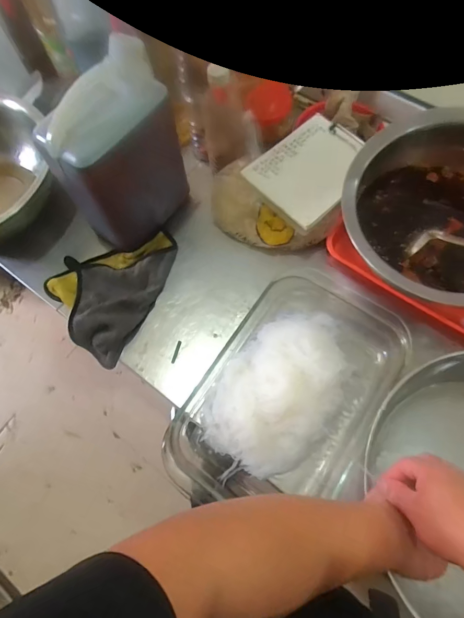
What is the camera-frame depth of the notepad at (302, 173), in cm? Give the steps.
Edges: (270, 204), (346, 129)
Actual span parallel to the image plane ≈ 18.9 cm
Span in pixels = √((346 - 270)² + (204 - 129)²) = 107 px
Focal length ≈ 360 px
Depth = focal length × actual span / span in pixels = 360 × 18.9 / 107 = 63.6 cm
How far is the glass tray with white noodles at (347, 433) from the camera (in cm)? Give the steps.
Edges: (169, 476), (405, 324)
Actual span parallel to the image plane ≈ 42.7 cm
Span in pixels = √((405 - 169)² + (476 - 324)²) = 281 px
Depth = focal length × actual span / span in pixels = 360 × 42.7 / 281 = 54.7 cm
